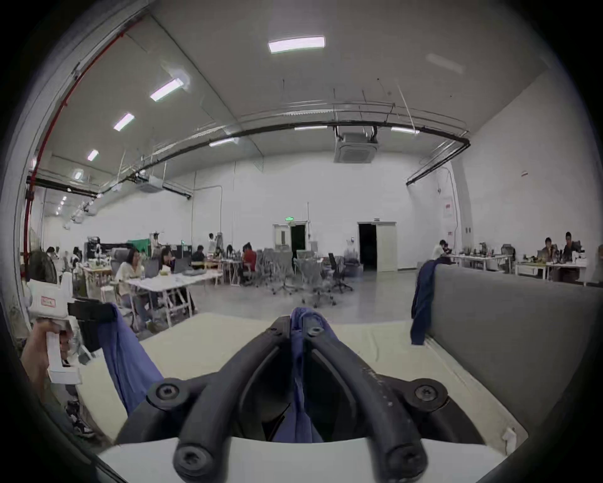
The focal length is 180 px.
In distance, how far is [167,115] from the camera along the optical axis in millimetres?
3487

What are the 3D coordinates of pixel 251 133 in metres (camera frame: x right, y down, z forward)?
(-1.146, -2.477, 3.484)

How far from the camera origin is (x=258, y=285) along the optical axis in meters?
5.20

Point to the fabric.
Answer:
(303,317)

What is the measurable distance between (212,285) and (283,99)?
19.573ft

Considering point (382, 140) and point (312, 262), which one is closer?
point (312, 262)

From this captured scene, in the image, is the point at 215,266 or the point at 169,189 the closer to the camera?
the point at 215,266

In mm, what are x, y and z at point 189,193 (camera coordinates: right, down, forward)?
(-6085, -2616, 8204)

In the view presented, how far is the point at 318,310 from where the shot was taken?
3.12 m

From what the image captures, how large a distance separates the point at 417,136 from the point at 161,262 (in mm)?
8655

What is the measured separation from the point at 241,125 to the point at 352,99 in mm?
3715

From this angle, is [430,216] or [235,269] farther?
[430,216]

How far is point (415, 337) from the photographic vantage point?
91.6 centimetres

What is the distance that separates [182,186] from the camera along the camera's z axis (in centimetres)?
816.2

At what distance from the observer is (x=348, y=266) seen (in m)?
5.97

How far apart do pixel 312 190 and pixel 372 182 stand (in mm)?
2661

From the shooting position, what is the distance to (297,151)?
24.434 feet

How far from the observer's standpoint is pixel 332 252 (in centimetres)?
726.5
